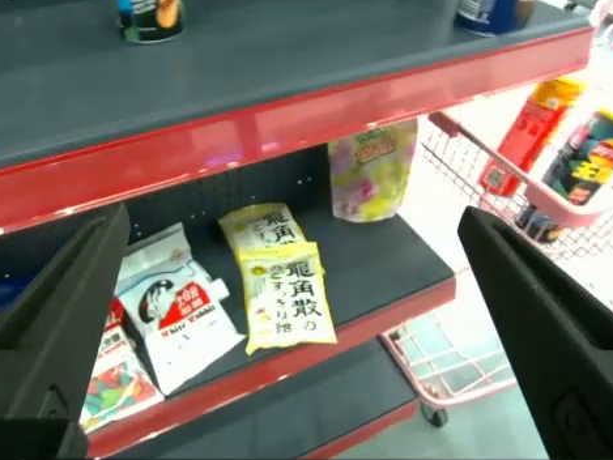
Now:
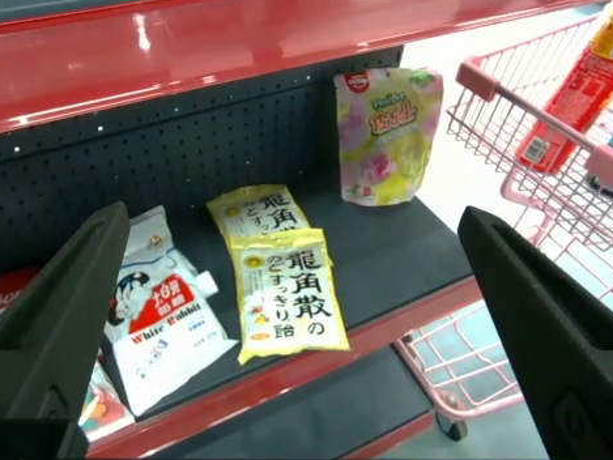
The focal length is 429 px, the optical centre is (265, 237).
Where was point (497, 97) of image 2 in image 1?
[459, 135]
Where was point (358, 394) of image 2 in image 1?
[350, 384]
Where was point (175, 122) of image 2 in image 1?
hidden
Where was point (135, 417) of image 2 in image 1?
[164, 396]
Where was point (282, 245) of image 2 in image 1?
[283, 256]
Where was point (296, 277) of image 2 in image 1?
[293, 283]
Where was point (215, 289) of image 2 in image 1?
[226, 293]
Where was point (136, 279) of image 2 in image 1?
[162, 285]
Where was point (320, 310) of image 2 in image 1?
[313, 310]
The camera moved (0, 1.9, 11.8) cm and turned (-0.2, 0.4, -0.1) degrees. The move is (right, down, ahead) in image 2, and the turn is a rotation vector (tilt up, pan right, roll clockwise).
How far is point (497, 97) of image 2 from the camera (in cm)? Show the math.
In image 1: (459, 135)
Lens distortion: small
Without the rotation = (459, 135) rotated by (0.2, -0.4, 0.1) degrees = (456, 134)
Shift in x = 456 - 497 = -41 px
Pixels from centre = 456 - 265 = 191 px
Depth = (focal length * move right - pixels from centre * move ahead) / shift = (429 * 0 - 191 * 11.8) / (-41) = (0 - 2253.8) / (-41) = -2253.8 / (-41) = 55.0 cm
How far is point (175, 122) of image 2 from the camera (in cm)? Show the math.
In image 1: hidden, so can't triangulate
Depth by eye: about 56.5 cm
